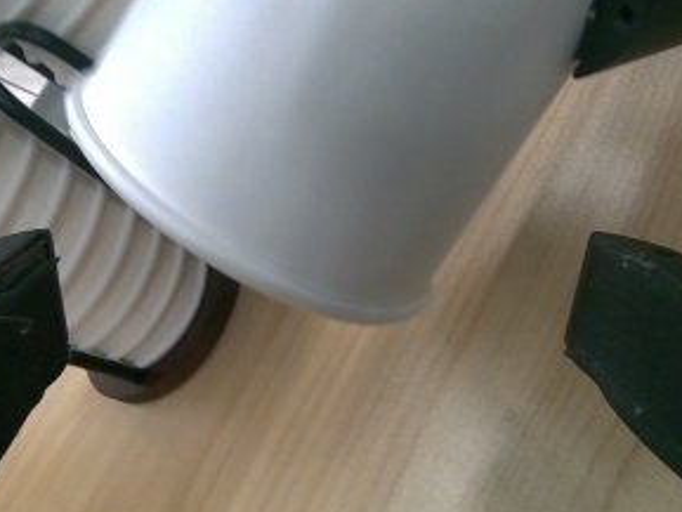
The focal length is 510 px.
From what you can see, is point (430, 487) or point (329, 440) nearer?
point (430, 487)

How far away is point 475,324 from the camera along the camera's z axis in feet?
0.542

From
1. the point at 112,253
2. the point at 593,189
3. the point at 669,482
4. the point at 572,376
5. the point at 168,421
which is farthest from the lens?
the point at 168,421

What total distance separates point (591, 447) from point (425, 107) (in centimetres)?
10.3

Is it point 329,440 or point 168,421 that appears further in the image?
point 168,421

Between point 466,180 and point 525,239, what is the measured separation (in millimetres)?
88

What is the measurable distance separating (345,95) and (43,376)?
0.064m

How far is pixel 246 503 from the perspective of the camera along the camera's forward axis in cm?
17.9

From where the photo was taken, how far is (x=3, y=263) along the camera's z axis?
0.073 meters

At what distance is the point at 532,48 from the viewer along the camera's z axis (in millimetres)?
79

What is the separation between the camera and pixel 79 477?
235 mm

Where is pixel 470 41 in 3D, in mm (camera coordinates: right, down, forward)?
(18, -30, 75)

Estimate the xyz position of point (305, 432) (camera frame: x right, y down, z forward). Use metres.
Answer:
(-0.013, 0.062, 0.180)

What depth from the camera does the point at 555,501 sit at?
0.437 feet

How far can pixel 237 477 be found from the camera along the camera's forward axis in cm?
18.6

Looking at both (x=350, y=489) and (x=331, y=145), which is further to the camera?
(x=350, y=489)

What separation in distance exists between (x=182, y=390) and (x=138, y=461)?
37mm

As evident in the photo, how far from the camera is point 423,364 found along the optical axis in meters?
0.168

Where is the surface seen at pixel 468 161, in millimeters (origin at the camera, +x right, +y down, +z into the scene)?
(21, -15, 87)

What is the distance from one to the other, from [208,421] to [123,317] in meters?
0.055

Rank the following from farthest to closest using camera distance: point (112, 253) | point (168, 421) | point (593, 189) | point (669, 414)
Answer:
1. point (168, 421)
2. point (112, 253)
3. point (593, 189)
4. point (669, 414)

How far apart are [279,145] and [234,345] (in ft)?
0.508

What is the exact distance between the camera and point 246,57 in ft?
0.242
